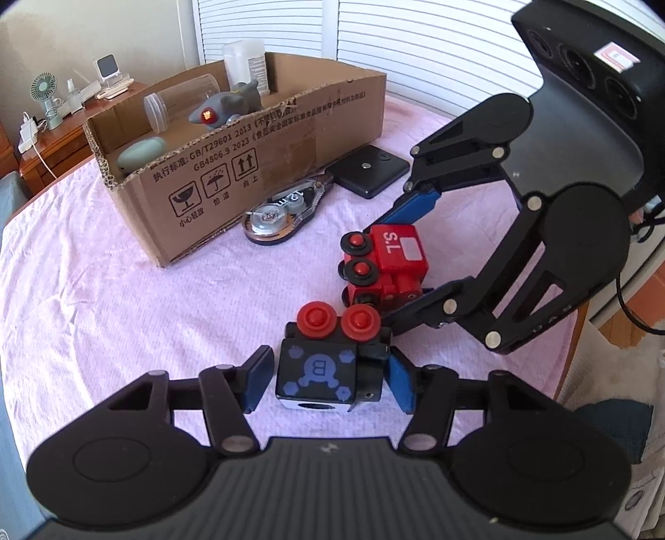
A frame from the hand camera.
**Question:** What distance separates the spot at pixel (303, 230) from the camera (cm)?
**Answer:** Close to 22.4 cm.

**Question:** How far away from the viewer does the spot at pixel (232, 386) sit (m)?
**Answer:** Around 0.098 m.

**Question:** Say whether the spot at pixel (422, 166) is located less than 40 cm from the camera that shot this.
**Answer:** yes

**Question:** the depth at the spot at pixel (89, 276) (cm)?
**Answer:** The spot at pixel (89, 276) sits about 19.5 cm away.

